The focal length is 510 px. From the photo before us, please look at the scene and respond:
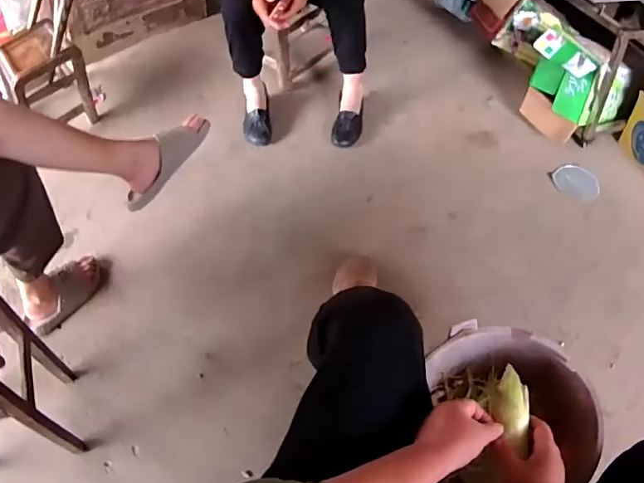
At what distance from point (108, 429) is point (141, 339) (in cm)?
23.5

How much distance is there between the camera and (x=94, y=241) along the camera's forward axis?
1.32m

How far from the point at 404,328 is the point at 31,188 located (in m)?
0.73

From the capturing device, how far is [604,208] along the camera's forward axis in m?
1.34

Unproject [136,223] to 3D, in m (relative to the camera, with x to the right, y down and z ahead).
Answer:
(-0.511, -0.033, 1.340)

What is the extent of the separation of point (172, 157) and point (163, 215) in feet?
1.01

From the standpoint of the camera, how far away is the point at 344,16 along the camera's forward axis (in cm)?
136.2

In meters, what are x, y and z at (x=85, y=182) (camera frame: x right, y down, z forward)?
(-0.718, -0.147, 1.420)

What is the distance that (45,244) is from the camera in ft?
3.20

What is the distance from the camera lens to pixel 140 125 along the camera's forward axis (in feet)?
5.18

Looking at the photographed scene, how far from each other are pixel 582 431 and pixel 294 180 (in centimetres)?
98.9

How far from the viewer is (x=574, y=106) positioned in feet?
4.68

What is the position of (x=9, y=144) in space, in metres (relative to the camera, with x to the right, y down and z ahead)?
(-0.562, -0.141, 0.775)

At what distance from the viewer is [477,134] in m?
1.55

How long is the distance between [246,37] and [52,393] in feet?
3.46

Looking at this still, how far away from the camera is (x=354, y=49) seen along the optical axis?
142.4 centimetres

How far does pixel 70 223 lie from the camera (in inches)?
53.35

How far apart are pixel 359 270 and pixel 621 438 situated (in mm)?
735
